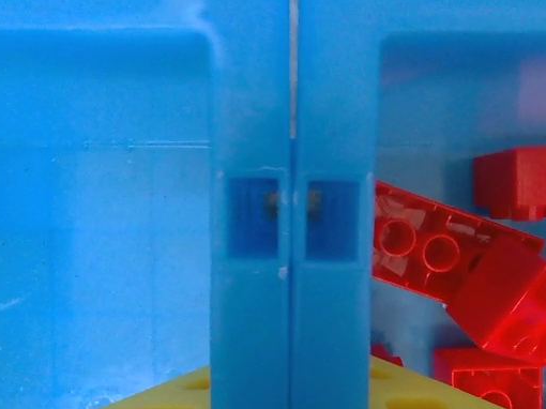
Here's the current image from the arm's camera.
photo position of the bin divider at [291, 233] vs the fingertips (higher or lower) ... higher
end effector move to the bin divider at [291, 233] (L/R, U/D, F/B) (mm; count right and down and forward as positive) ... (0, -47, -21)
